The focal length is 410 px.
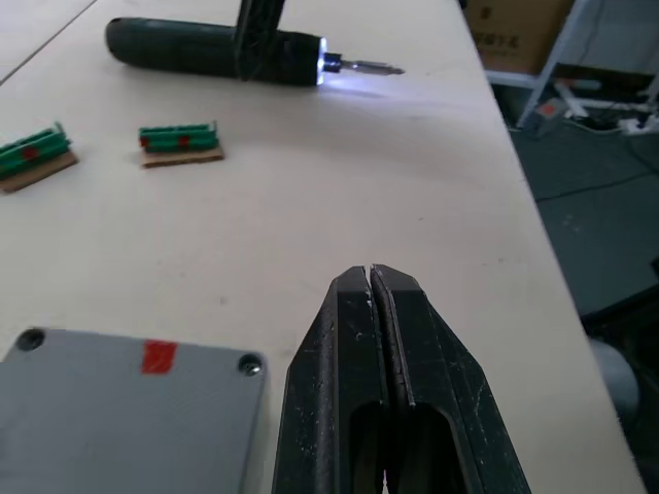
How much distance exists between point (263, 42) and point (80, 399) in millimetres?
255

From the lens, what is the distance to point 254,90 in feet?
1.04

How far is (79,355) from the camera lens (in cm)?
12.0

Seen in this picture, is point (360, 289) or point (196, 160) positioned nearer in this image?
point (360, 289)

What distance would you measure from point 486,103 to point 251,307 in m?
0.28

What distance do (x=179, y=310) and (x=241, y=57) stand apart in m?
0.19

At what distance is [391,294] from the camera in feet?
0.24

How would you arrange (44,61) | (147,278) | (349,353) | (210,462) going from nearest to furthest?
(349,353) → (210,462) → (147,278) → (44,61)

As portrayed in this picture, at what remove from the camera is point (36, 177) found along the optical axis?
0.23m

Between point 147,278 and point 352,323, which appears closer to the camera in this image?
point 352,323

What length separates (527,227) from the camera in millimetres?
255

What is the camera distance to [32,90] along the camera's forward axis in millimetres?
292

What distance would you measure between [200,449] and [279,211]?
153 mm

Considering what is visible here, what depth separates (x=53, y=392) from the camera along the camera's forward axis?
11.2 centimetres

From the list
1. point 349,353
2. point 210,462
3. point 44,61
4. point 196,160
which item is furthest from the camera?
point 44,61

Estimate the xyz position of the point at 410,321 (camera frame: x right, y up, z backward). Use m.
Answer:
(0.014, -0.013, -0.069)

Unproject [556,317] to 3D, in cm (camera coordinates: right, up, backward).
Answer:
(11.9, -3.8, -21.2)

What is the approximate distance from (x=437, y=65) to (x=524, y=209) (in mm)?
193

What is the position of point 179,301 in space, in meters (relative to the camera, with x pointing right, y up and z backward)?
(-0.072, -0.026, -0.195)

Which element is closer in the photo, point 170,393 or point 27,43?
point 170,393

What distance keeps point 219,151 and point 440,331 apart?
229mm

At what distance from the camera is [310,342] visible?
7.0cm

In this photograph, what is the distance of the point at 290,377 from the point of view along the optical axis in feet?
0.21
